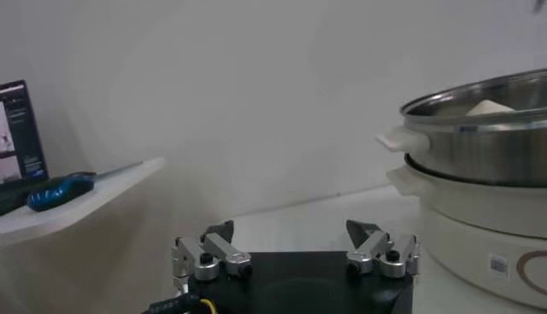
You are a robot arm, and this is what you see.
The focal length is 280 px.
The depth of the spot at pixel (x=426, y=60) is 24.3 inches.
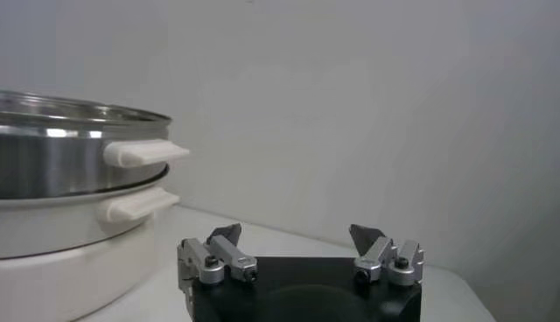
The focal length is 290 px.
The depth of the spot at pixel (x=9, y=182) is 9.4 inches.
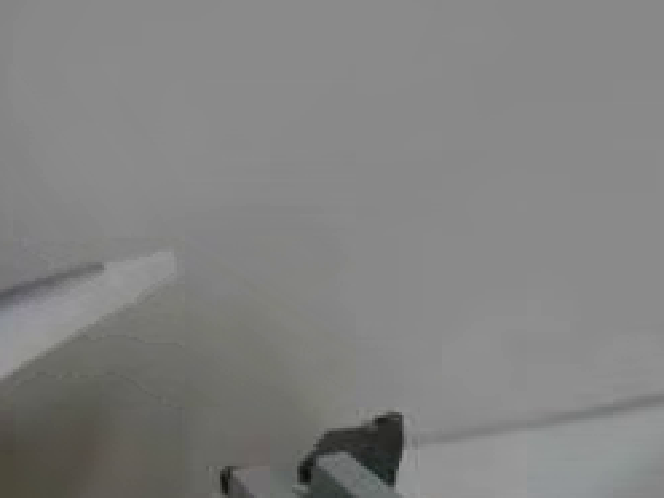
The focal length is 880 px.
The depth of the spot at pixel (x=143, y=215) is 30.2 inches.
